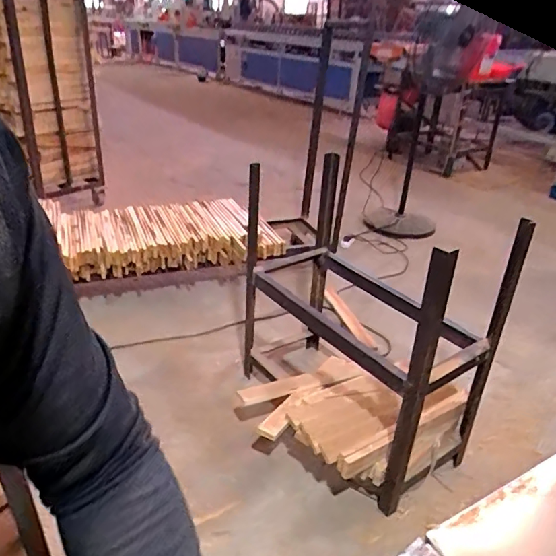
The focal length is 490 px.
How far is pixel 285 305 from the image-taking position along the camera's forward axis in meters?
1.49

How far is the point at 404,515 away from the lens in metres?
1.34

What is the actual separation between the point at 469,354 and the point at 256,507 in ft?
2.35

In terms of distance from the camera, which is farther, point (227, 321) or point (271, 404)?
point (227, 321)

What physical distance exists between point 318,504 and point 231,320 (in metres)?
0.97

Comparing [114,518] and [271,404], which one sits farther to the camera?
[271,404]

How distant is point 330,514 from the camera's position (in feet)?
4.42

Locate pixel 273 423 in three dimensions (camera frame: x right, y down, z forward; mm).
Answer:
(-13, 428, 1434)

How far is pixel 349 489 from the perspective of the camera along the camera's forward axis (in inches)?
55.03

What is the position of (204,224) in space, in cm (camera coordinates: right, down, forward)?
(-34.9, -25.3, 231.2)

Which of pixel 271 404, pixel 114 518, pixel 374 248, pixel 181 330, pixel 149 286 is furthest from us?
pixel 374 248

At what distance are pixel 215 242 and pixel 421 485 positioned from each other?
50.76 inches

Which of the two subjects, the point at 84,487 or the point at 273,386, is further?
the point at 273,386

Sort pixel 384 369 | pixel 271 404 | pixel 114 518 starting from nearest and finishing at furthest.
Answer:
pixel 114 518, pixel 384 369, pixel 271 404

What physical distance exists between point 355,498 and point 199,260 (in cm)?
121.9

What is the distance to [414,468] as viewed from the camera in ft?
4.39

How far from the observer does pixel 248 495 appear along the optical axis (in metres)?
1.40

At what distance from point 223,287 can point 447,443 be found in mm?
1328

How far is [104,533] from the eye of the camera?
297 mm

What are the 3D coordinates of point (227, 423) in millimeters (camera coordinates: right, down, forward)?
(-166, 480, 1617)

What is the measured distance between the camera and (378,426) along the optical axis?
1.34 metres

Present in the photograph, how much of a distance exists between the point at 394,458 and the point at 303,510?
12.60 inches

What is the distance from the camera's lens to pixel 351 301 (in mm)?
2553
